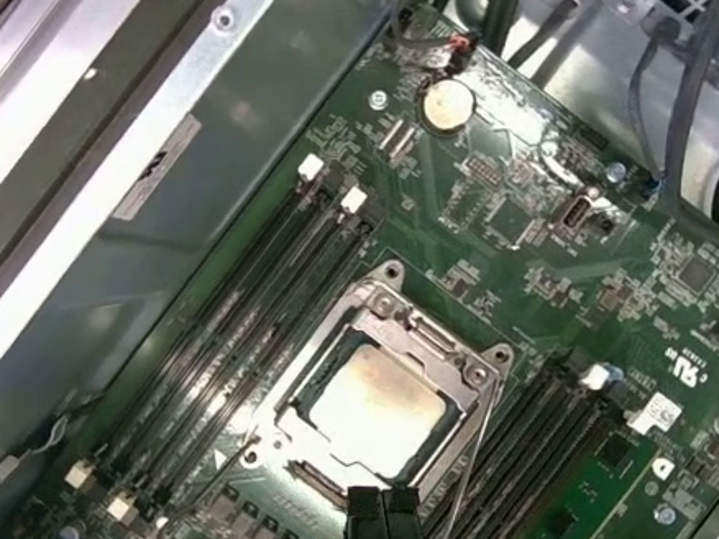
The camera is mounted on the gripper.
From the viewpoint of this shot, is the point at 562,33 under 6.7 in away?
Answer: no
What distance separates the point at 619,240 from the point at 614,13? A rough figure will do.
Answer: 4 in
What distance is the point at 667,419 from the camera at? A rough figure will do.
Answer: 10 in
